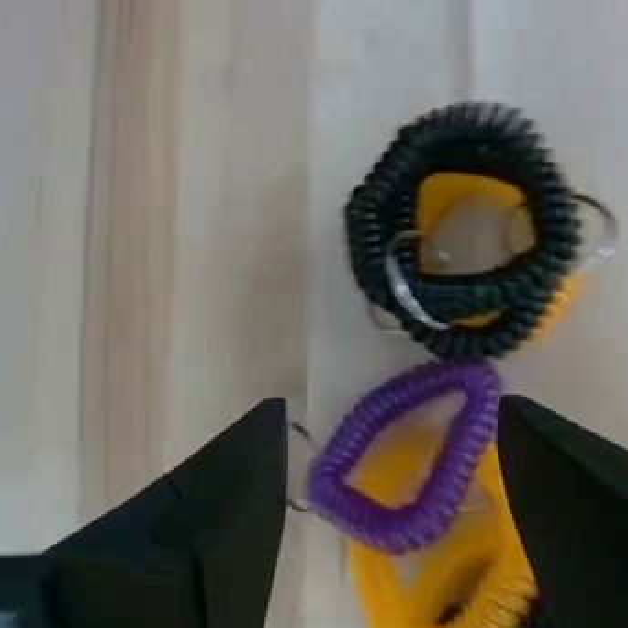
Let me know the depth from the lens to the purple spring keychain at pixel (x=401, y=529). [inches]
5.2 in
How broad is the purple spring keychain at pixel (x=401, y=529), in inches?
1.4 in
